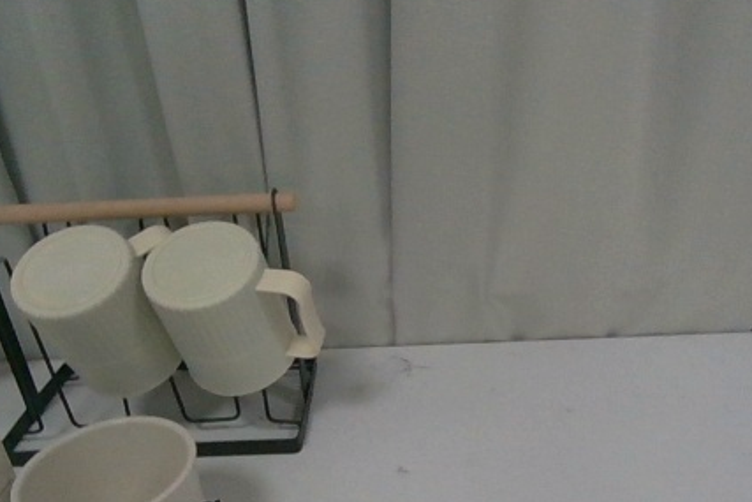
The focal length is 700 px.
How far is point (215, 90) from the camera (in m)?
0.494
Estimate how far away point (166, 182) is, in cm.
54.6
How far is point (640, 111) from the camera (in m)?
0.521
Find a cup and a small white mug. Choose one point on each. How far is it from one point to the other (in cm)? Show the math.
Cup: at (217, 296), depth ≈ 42.1 cm
Small white mug: at (115, 485), depth ≈ 42.9 cm
Difference across the image ≈ 13.3 cm
Depth difference = 42.9 − 42.1 = 0.8 cm
Straight-line distance = √(difference across the image² + depth difference²) = √(13.3² + 0.8²) = 13.3 cm
